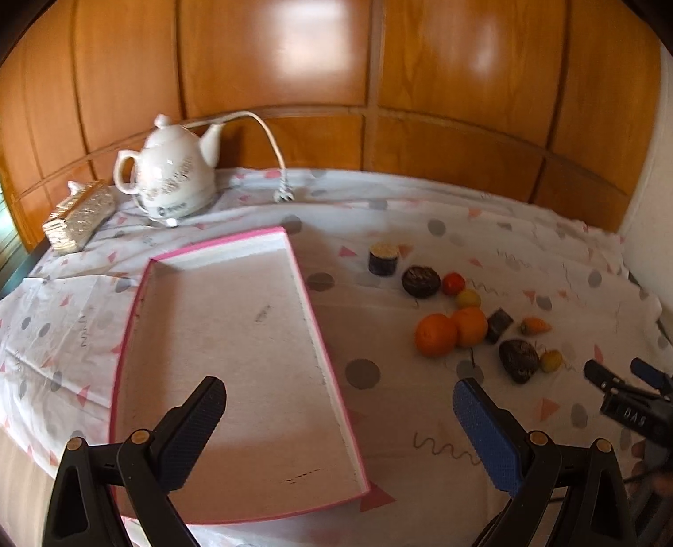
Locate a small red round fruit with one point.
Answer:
(454, 283)

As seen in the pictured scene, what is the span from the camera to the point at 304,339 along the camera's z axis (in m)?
0.24

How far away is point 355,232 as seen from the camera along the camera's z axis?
15.20 inches

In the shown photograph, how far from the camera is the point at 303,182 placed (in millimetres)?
506

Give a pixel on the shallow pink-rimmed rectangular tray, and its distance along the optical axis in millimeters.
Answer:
(323, 358), 200 millimeters

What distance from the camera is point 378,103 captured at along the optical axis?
422 mm

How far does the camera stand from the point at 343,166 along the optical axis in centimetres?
51.3

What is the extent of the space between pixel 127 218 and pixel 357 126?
0.51 m

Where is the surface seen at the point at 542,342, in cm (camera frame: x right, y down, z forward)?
(24.6, 7.6, 24.8)

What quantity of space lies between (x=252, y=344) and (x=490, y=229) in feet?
1.32

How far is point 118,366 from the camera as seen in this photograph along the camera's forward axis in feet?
0.57

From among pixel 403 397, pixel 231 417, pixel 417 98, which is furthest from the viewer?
pixel 417 98

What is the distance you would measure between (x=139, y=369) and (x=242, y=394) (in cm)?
11.7

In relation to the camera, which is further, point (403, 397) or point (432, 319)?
point (432, 319)

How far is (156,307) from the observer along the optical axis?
26.5 cm

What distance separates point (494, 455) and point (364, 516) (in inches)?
5.14

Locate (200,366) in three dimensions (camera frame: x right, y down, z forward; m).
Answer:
(-0.123, 0.081, 0.213)

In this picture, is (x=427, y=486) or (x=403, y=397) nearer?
(x=427, y=486)

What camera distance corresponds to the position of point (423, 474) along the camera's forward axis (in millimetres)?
151
